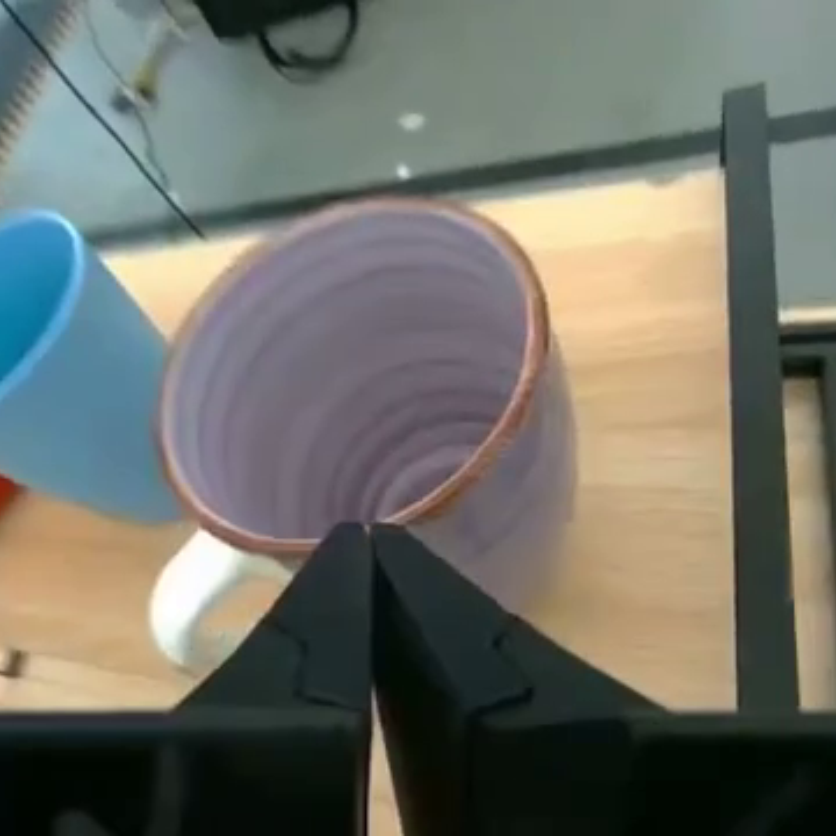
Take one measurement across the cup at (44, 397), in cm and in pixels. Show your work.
Actual size ≈ 7.2 cm
Edges: (9, 477), (103, 268)
Apparent size = sqrt((103 - 9)^2 + (477 - 268)^2) = 229 px
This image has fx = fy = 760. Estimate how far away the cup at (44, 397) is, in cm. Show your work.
Distance = focal length * actual size / apparent size = 760 * 7.2 / 229 = 23.9 cm
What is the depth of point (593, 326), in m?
0.254
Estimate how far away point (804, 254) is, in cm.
138.8
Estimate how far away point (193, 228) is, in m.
2.215
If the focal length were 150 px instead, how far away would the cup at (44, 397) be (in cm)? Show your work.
Distance = focal length * actual size / apparent size = 150 * 7.2 / 229 = 4.7 cm
